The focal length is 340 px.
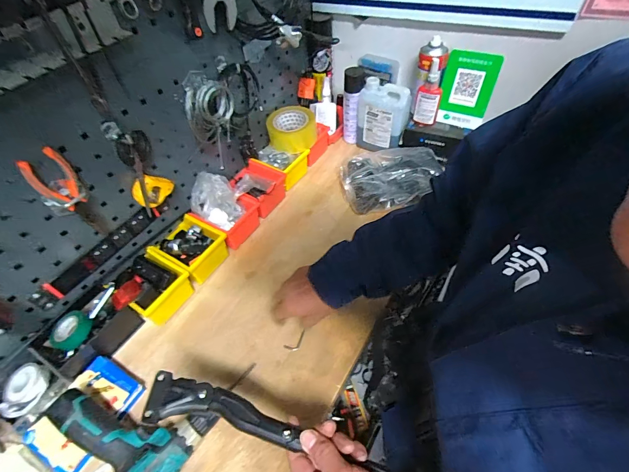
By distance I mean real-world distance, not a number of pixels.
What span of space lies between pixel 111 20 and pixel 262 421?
0.562 metres

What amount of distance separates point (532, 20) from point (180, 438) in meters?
0.938

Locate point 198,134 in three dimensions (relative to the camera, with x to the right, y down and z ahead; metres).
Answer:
(-0.225, -0.196, 0.651)

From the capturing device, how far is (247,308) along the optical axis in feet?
2.132

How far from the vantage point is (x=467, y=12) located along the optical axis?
68.8cm

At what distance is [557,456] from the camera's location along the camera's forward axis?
0.653ft

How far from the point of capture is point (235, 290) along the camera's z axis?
0.672 metres

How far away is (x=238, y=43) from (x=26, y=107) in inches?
16.00

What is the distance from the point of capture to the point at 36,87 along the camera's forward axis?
0.424m

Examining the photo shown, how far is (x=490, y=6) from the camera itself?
0.664 metres

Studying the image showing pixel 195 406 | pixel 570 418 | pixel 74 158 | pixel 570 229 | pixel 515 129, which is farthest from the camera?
pixel 74 158

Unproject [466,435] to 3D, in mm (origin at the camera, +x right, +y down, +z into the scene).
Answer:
(117, 153, 258)

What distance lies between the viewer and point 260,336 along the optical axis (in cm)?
61.4

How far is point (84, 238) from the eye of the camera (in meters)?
0.568

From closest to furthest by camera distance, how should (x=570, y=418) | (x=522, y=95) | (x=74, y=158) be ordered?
1. (x=570, y=418)
2. (x=74, y=158)
3. (x=522, y=95)

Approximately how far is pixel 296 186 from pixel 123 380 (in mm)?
540

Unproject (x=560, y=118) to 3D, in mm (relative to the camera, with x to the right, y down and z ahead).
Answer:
(184, -88, 250)

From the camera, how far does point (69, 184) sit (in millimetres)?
502

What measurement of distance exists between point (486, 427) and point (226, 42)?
0.728m

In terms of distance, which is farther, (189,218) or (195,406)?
(189,218)

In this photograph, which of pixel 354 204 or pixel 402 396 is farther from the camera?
pixel 354 204

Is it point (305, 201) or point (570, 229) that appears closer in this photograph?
point (570, 229)

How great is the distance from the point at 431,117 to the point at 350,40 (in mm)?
291
